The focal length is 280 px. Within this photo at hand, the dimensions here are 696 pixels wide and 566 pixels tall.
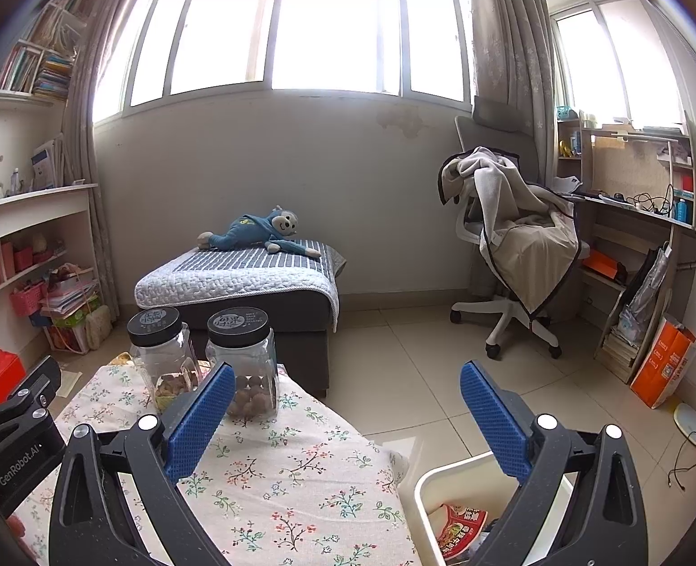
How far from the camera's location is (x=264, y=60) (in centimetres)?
90.9

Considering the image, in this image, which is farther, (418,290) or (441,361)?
(418,290)

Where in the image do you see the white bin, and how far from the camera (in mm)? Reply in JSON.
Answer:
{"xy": [428, 482], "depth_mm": 284}

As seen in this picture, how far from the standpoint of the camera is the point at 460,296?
1.445 m

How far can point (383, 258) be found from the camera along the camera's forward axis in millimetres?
1321

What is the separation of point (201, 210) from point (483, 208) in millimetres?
1130

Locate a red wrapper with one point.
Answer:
[459,524]

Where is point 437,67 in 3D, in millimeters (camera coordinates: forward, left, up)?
(1058, -461, 1116)

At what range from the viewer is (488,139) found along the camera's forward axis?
1063 millimetres

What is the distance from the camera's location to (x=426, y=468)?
1.777 feet

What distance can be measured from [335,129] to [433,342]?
3.291ft

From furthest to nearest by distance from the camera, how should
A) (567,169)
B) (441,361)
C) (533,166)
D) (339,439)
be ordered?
(567,169) > (533,166) > (441,361) > (339,439)

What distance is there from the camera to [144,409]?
349 mm

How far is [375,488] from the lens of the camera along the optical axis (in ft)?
0.899

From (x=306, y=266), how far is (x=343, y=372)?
403mm

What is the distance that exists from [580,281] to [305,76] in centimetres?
177.6

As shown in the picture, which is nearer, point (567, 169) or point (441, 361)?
point (441, 361)

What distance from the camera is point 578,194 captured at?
1035 millimetres

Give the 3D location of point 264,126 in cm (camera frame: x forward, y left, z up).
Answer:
(102.4, 35.9, 67.8)
